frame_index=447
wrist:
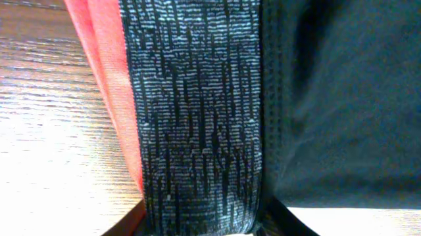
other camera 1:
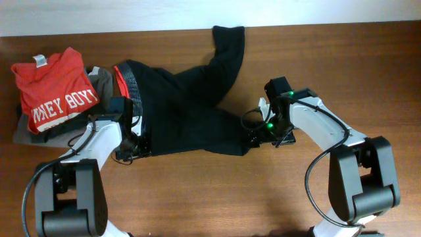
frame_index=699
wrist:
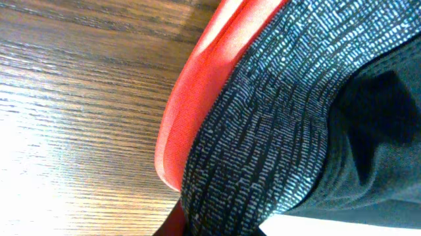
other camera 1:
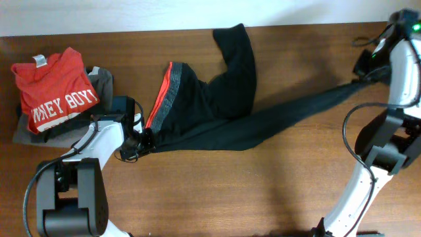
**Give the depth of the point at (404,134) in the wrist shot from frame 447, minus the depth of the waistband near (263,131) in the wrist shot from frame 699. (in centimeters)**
2.7 cm

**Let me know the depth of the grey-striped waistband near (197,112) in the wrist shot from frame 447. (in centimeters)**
6.6 cm

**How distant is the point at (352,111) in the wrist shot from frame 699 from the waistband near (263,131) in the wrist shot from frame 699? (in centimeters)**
4.4 cm

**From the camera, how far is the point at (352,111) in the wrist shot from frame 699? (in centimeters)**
8.7 cm

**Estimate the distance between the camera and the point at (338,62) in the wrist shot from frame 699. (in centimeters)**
7.7 cm

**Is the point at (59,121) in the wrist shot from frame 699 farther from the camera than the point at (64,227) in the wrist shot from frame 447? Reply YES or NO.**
NO

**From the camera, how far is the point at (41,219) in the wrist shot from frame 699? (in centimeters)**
8.7 cm

